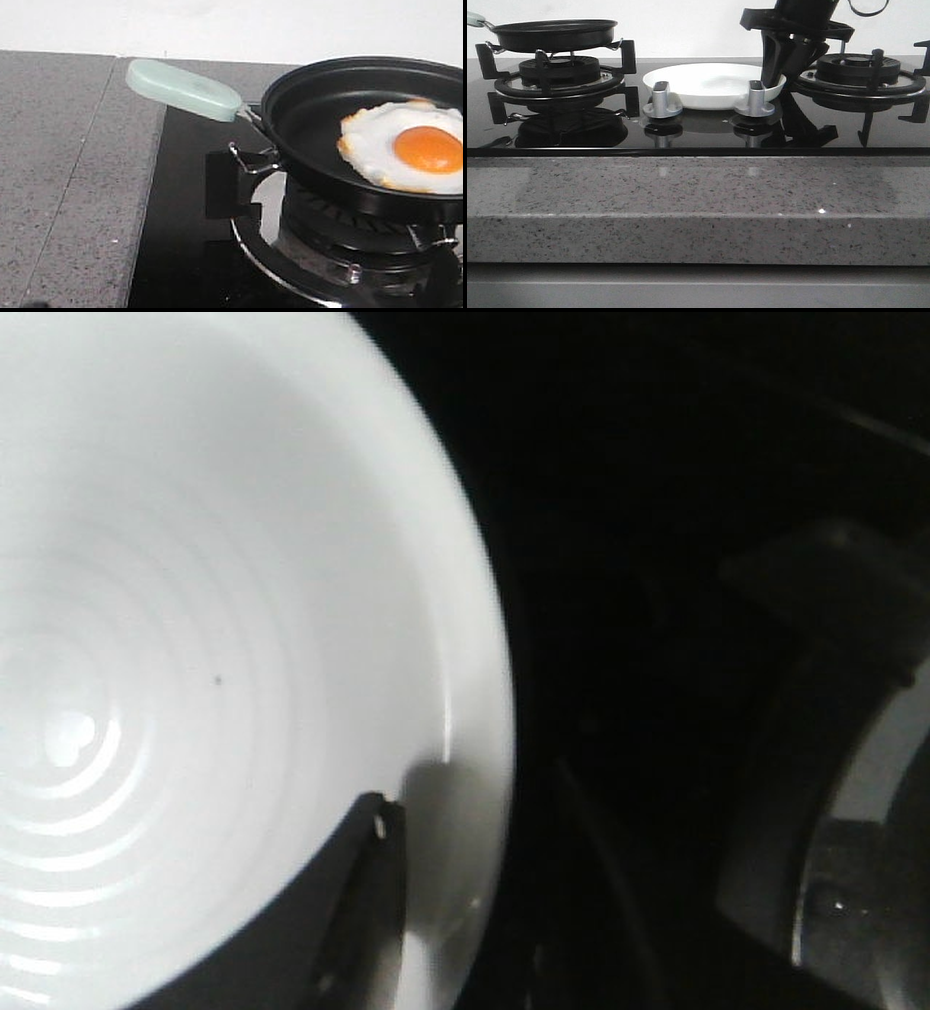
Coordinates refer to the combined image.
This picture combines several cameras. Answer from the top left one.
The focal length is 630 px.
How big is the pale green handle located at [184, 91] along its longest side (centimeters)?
6.8 cm
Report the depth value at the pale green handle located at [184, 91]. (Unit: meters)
0.346 m
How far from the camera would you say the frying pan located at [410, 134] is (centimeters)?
36.9 cm
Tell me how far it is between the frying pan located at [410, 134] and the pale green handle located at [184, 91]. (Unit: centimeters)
13.4 cm
